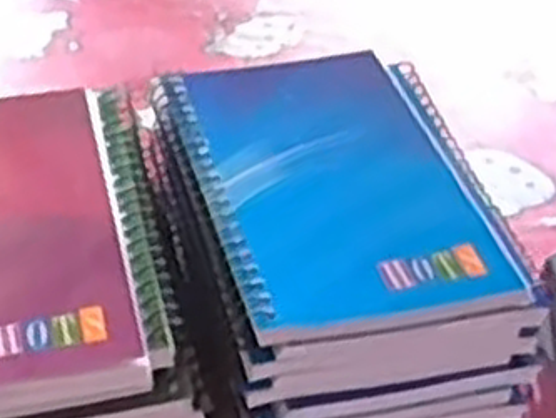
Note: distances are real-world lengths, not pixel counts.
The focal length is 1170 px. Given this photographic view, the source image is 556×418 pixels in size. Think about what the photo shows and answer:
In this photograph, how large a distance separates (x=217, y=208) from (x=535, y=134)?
22.97 inches

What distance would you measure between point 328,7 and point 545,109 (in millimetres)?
226

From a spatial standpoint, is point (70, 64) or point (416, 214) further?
point (70, 64)

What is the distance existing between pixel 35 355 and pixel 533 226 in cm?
57.3

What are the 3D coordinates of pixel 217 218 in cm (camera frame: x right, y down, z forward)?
(-1.8, 0.3, 35.2)

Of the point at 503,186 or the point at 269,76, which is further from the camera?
the point at 503,186

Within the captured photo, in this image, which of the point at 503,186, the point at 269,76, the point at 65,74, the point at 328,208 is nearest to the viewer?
the point at 328,208

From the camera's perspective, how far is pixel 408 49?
0.980 m

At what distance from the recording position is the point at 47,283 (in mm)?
325

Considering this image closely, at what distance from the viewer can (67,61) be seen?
95.3 centimetres

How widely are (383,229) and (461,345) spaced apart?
0.041 metres

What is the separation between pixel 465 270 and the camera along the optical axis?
340mm

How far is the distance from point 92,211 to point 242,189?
0.046 m

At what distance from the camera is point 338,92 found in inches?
15.99

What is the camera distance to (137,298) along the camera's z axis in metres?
0.331

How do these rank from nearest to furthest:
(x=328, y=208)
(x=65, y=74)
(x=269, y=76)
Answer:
(x=328, y=208) < (x=269, y=76) < (x=65, y=74)

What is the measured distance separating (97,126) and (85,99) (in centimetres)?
1.5

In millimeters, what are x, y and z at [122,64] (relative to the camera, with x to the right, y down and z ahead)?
(-128, -119, 960)

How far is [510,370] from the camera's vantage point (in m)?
0.351

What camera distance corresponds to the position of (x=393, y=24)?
1.012m

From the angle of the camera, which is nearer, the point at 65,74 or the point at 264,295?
the point at 264,295

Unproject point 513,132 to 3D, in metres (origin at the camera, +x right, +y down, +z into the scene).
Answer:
(0.182, -0.059, 0.898)

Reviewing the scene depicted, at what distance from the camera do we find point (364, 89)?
40.8cm
